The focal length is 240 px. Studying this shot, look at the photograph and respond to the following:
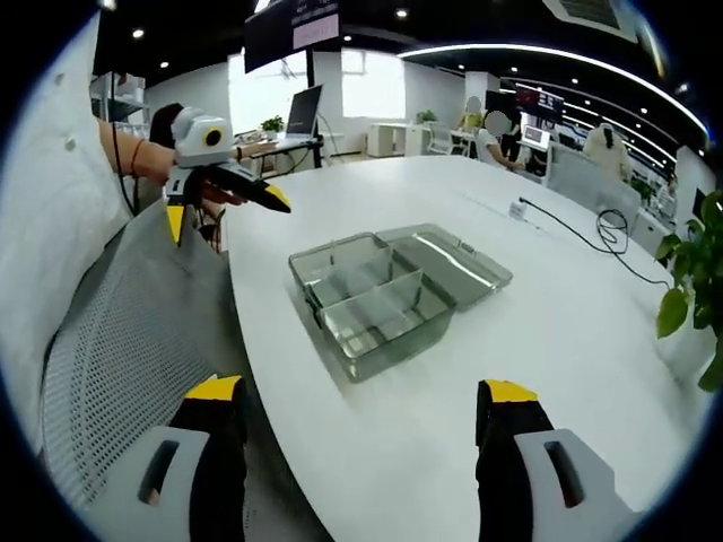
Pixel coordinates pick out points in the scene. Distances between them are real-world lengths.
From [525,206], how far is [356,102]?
5.306 m

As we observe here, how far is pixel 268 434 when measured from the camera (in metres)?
0.163

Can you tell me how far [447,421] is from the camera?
164 millimetres

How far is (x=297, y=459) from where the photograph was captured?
0.142 metres

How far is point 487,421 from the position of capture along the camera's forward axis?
0.326ft

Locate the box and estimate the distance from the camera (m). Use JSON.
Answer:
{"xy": [384, 293], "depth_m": 0.232}

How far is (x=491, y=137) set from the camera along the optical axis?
1654 mm

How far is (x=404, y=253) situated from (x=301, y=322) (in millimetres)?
160

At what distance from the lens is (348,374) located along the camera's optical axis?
0.197 m

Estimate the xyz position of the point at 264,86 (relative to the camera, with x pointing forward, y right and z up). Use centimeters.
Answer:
(328.6, -191.5, 371.5)

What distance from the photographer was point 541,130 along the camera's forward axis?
69.37 inches

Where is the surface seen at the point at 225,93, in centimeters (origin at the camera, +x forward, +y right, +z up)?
(301.0, -265.3, 353.2)

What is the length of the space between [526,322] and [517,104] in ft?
9.483

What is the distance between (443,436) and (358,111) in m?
5.689

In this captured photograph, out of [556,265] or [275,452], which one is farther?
[556,265]

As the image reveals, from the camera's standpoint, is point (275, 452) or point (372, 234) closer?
point (275, 452)

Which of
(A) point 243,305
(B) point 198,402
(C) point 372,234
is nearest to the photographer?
(B) point 198,402

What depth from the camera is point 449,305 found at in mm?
222
